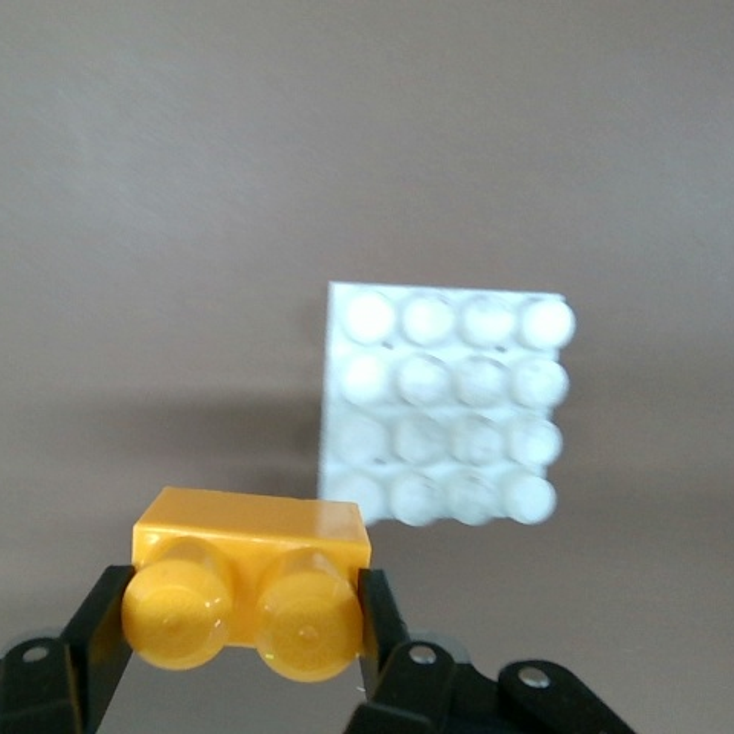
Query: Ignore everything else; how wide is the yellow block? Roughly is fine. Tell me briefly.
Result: Probably around 5 cm.
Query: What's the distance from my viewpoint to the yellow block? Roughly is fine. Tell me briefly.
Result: Looks like 15 cm.
